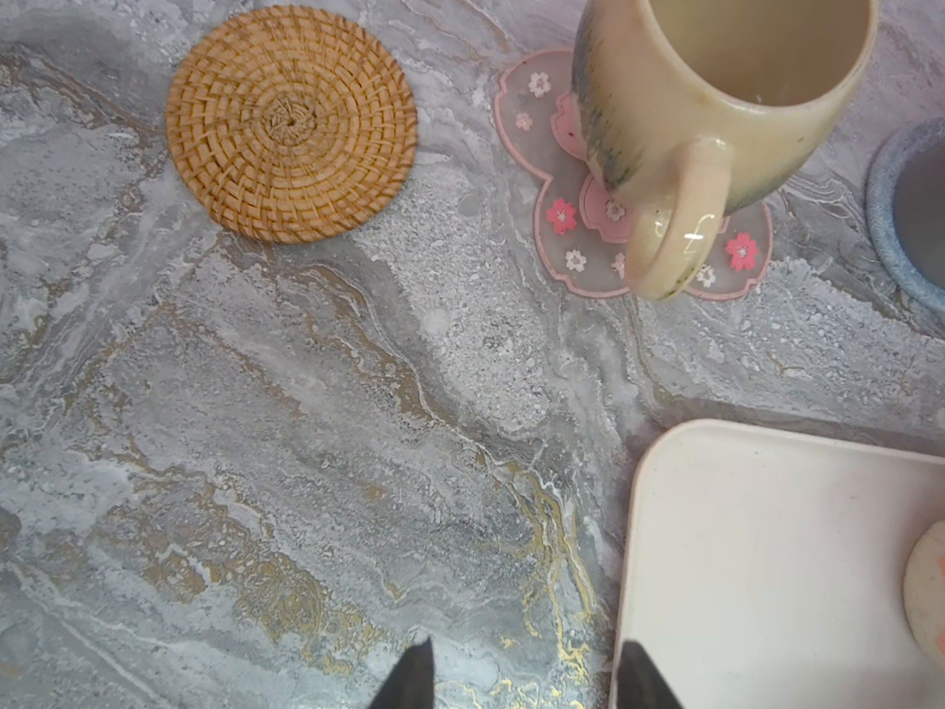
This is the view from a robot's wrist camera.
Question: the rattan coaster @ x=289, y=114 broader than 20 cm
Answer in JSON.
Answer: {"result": false}

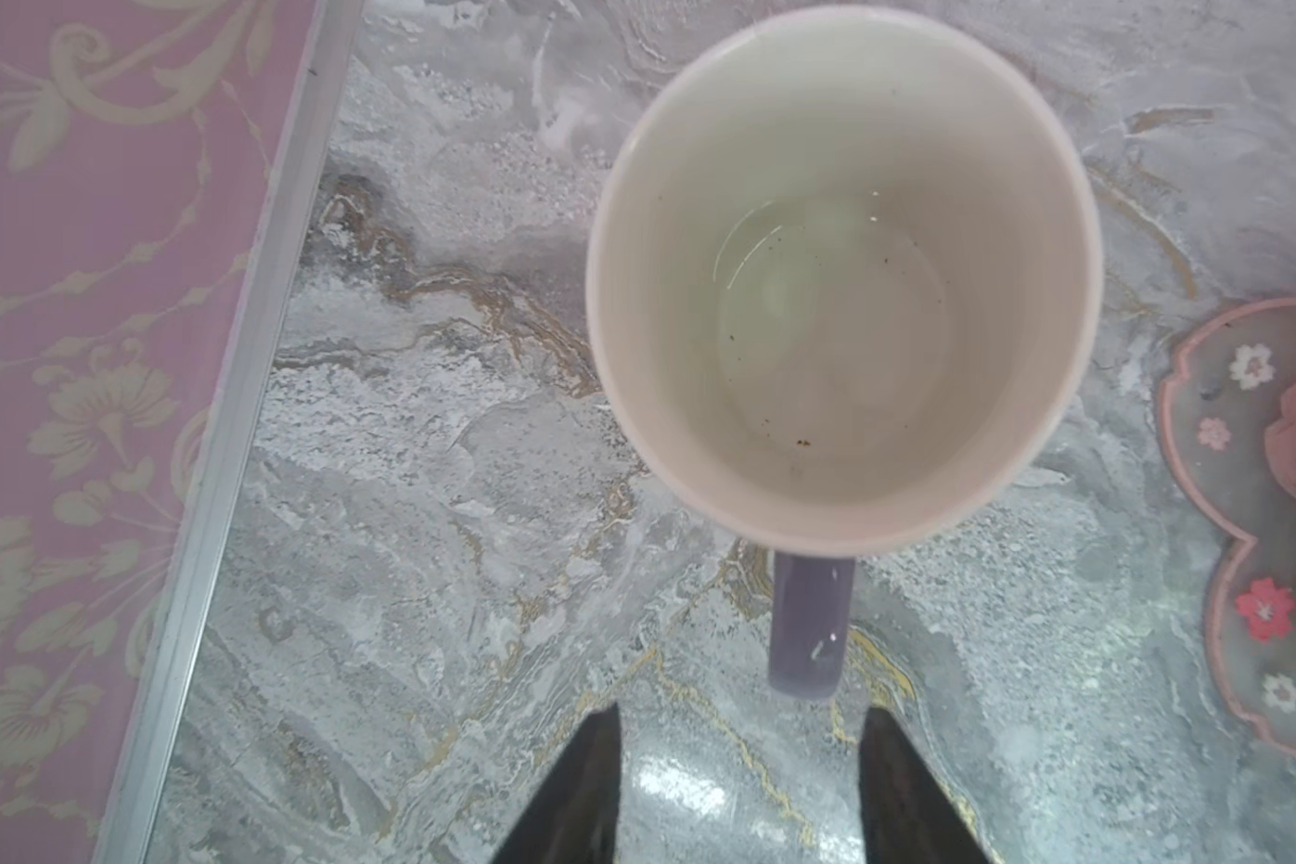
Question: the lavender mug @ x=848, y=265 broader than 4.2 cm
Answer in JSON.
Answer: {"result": true}

